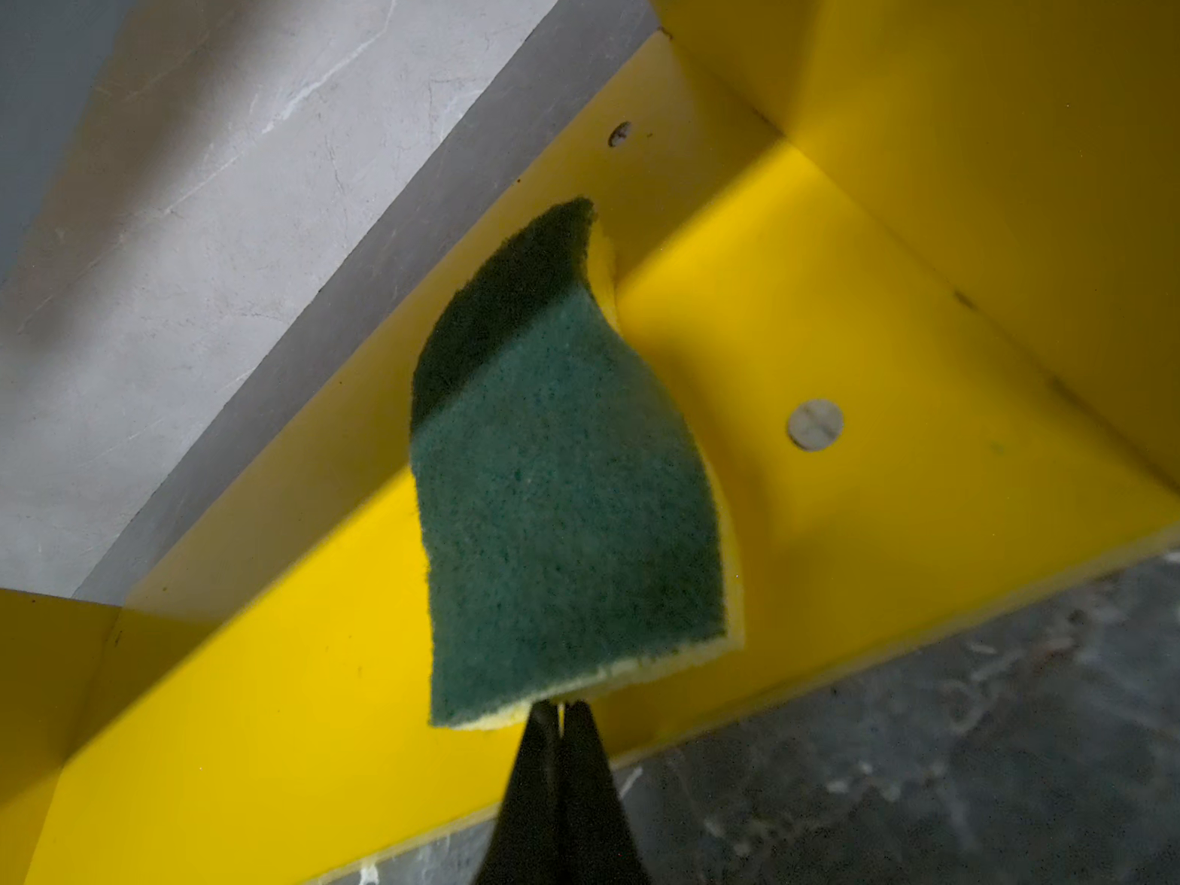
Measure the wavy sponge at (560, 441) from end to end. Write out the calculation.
Physical size ~ 11.0 cm
Edges: (542, 215), (581, 689)
Size in pixels = sqrt((581 - 542)**2 + (689 - 215)**2) = 476 px
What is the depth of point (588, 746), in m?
0.079
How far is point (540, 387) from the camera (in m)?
0.113
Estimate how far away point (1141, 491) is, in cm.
6.5
